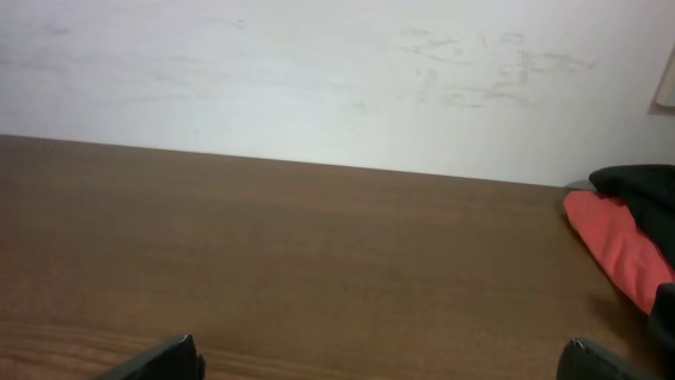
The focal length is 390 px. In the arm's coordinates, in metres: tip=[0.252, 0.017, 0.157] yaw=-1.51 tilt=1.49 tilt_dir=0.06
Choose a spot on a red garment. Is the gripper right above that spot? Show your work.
Red garment: pixel (636, 267)
Where the gripper would land: below the image
Offset right in the image ≈ 0.274 m
Offset up in the image ≈ 0.259 m
Image right, in the arm's axes = (cos(yaw), sin(yaw)) = (cos(-1.51), sin(-1.51)) = (0.061, -0.998)
Image up, in the arm's axes = (-sin(yaw), cos(yaw)) = (0.998, 0.061)
Move = offset right × image right + offset up × image up = 0.274 × (0.061, -0.998) + 0.259 × (0.998, 0.061) = (0.275, -0.258) m
Target = tip + move = (0.252, 0.017) + (0.275, -0.258) = (0.527, -0.241) m
Distance to move = √(0.275² + (-0.258)²) = 0.377 m
Lined up (within 0.02 m)? 0.377 ≥ 0.02, so no
